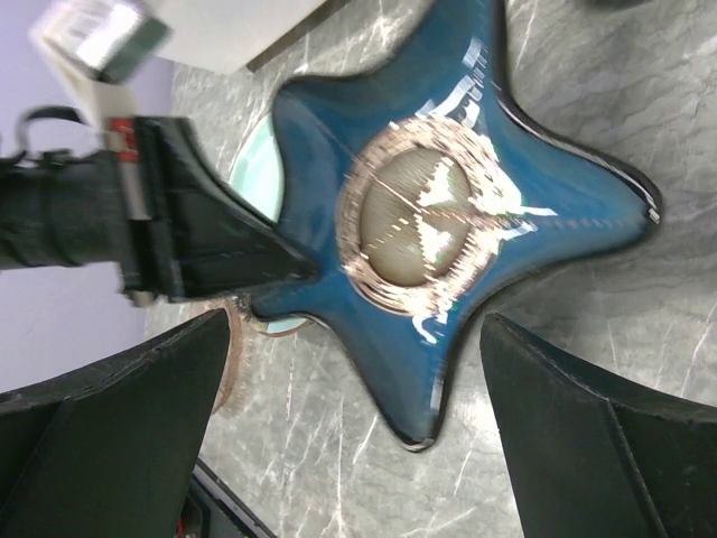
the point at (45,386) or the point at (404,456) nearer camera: the point at (45,386)
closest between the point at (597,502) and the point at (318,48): the point at (597,502)
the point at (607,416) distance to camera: 6.9 centimeters
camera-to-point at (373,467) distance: 31.4 centimeters
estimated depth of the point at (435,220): 23.0 centimeters
